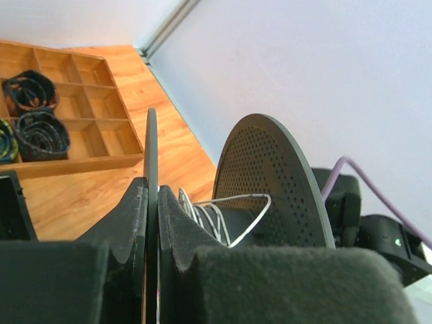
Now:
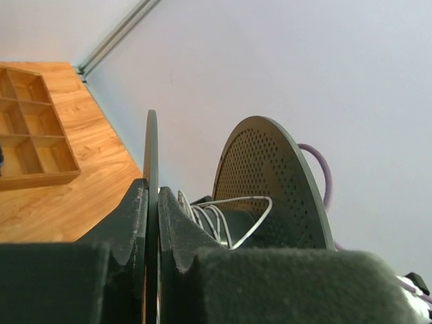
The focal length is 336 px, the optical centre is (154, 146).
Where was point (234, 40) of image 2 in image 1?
[310, 8]
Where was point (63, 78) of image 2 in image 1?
[127, 61]
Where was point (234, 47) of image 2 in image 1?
[309, 16]
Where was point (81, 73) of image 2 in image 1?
[144, 55]
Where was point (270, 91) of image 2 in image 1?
[353, 62]
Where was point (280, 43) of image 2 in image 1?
[366, 6]
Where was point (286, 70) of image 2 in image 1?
[373, 37]
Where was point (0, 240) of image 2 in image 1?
[69, 221]
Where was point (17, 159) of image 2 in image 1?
[83, 142]
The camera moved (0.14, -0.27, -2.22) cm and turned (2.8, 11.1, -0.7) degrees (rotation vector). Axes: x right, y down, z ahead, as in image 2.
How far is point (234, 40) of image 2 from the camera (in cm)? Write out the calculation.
In image 1: (310, 8)
Lens distortion: small
Without the rotation = (310, 8) rotated by (-2.8, -11.1, 0.7) degrees = (236, 37)
Disparity in y = 37 − 40 = -3 px, too small to triangulate
Depth ≈ 82.3 cm
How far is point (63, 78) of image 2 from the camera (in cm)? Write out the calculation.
In image 1: (127, 61)
Lens distortion: small
Without the rotation = (127, 61) rotated by (-2.8, -11.1, 0.7) degrees = (61, 75)
Disparity in y = 75 − 78 = -3 px, too small to triangulate
Depth ≈ 90.5 cm
